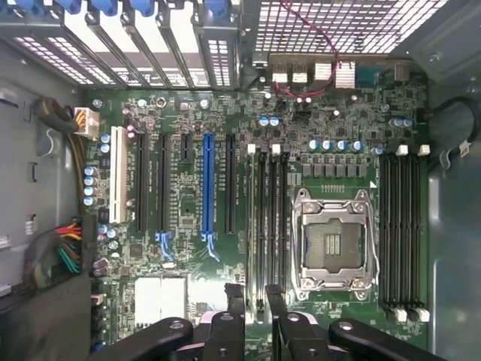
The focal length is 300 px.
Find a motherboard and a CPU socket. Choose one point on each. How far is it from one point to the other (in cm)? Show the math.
Motherboard: pixel (254, 188), depth ≈ 27.6 cm
CPU socket: pixel (333, 248), depth ≈ 27.4 cm
Offset in the image plane ≈ 9.2 cm
Depth offset = 27.6 − 27.4 = 0.2 cm
Distance = √(offset in the image plane² + depth offset²) = √(9.2² + 0.2²) = 9.2 cm
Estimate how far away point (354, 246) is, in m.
0.274
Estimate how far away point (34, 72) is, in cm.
21.5
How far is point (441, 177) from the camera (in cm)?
26.5
